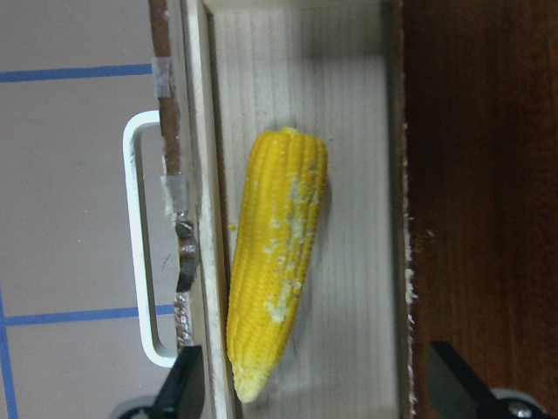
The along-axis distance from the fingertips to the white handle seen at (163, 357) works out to 3.9 inches.
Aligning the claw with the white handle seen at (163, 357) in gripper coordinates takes 3.6 inches to the left and 2.0 inches down.
